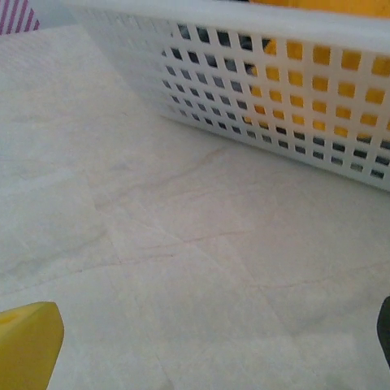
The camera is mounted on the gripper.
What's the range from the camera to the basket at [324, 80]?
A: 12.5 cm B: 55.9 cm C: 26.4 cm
A
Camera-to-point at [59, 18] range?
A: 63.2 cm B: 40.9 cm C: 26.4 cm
B
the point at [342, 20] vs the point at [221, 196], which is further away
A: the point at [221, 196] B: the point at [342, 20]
A
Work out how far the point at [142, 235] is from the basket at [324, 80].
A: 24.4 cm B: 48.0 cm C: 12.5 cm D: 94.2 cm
C
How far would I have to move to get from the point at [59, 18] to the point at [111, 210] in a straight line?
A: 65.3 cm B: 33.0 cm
B
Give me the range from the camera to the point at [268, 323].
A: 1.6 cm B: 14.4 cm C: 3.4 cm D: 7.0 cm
B
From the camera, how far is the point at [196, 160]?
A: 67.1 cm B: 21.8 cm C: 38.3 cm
B
